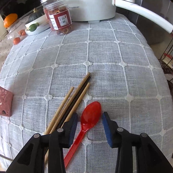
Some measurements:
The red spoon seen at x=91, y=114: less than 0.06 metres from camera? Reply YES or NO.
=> NO
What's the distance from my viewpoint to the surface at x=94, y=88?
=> I'd say 0.138 metres.
